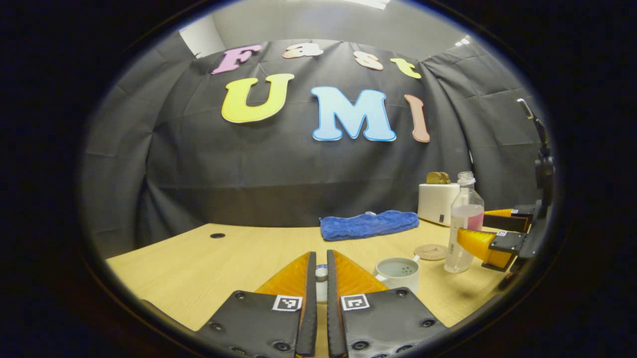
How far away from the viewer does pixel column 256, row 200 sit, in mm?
Looks like 615 mm.
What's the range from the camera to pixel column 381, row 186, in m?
The depth is 0.653 m.
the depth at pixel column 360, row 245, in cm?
It's roughly 41.7 cm from the lens.
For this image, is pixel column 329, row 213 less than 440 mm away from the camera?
No.
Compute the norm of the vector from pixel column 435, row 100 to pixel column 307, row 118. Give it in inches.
Approximately 34.1 in.
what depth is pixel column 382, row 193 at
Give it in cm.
65.4 cm from the camera.
